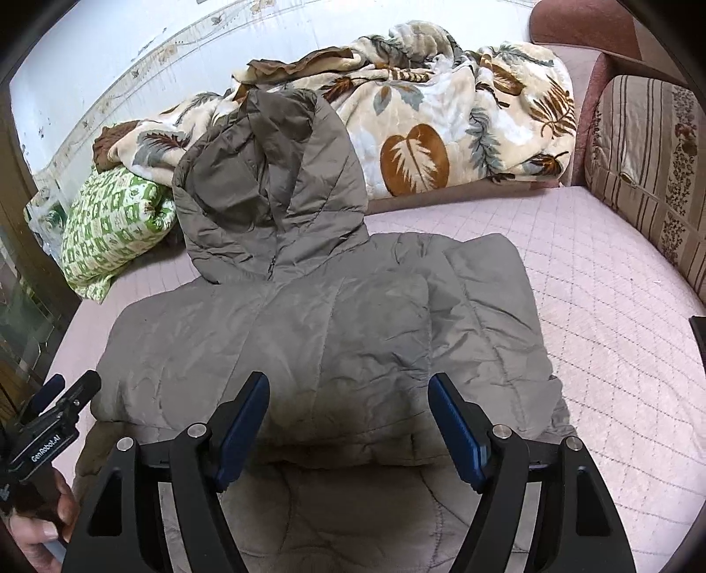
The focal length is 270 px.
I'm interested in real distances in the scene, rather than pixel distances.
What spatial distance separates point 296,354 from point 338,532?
0.126m

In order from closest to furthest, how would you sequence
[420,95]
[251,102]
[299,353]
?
[299,353] < [251,102] < [420,95]

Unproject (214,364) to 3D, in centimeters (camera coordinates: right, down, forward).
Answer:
(-10.7, 4.9, 19.5)

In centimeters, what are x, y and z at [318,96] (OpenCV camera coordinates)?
(-3.5, -25.0, 25.7)

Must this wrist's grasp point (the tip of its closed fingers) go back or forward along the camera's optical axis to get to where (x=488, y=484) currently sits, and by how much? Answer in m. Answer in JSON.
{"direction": "back", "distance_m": 0.073}

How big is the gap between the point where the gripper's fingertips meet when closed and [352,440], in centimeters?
5.5

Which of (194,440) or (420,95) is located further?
(420,95)

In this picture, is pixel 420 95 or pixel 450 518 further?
pixel 420 95

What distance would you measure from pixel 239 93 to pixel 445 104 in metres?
0.435

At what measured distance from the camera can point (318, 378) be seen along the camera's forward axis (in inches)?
6.68

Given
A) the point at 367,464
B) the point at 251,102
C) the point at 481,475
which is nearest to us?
the point at 481,475

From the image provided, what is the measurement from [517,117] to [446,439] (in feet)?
1.790

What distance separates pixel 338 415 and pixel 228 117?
385 mm

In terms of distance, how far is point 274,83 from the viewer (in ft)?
1.328

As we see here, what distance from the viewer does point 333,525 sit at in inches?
4.99

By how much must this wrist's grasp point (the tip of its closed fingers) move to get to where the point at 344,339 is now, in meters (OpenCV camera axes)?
(-0.003, -0.013, 0.051)

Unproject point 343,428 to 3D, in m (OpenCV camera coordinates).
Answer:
(-0.003, 0.076, 0.154)

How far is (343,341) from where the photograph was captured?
7.07 inches

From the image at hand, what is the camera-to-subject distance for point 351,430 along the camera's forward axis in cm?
15.3

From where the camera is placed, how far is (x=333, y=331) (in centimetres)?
18.6

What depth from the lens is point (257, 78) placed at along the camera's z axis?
16.05 inches

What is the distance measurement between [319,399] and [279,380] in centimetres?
3.3

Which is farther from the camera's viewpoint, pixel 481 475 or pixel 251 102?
pixel 251 102

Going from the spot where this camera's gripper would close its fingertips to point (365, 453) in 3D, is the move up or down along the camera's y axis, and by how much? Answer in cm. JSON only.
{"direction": "down", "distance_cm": 5.9}

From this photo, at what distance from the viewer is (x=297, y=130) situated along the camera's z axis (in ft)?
0.952

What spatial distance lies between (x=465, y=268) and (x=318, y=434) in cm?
17.4

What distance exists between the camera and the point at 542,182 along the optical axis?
38.8 centimetres
